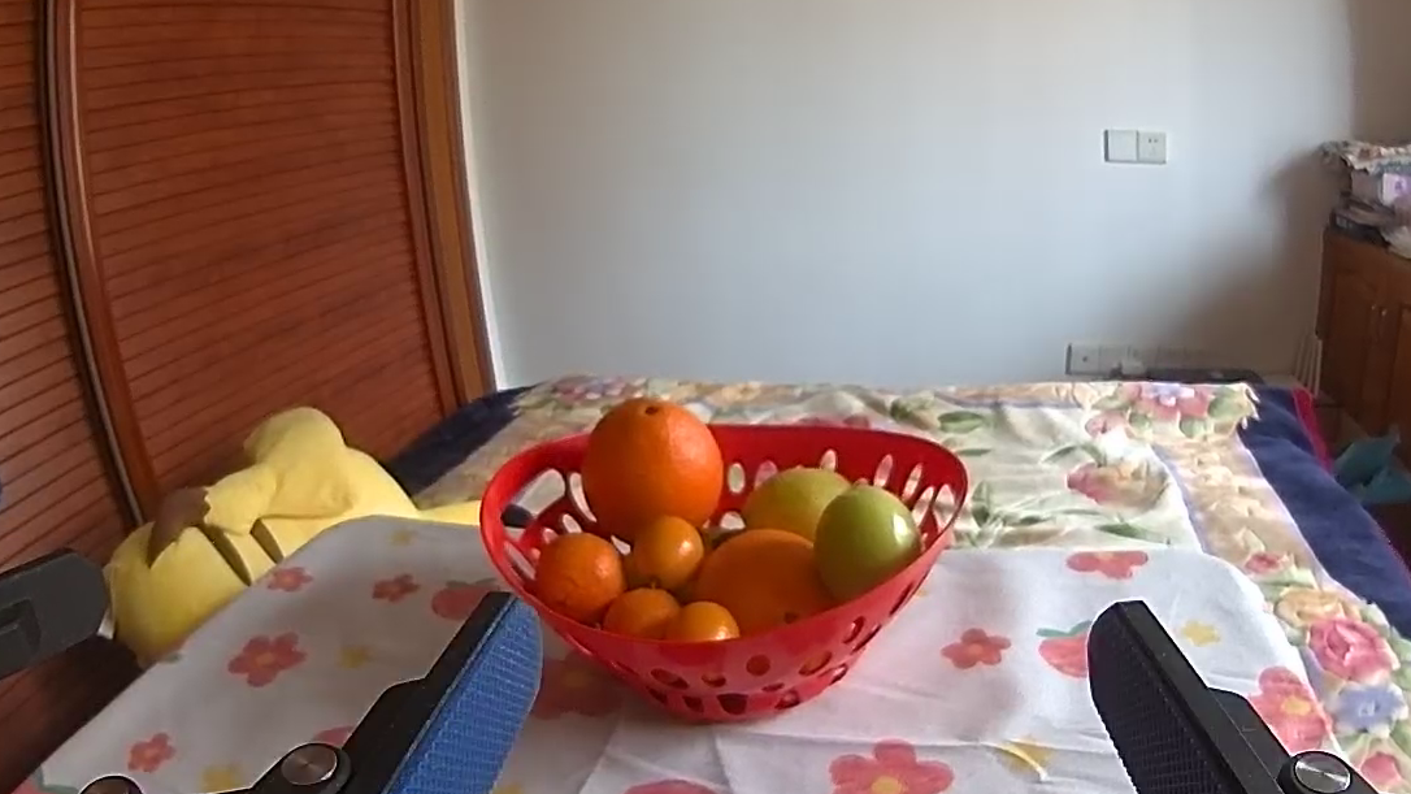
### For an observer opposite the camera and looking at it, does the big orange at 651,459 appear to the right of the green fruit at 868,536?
Yes.

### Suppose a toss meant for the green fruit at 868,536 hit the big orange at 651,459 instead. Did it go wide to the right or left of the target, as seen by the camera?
Left.

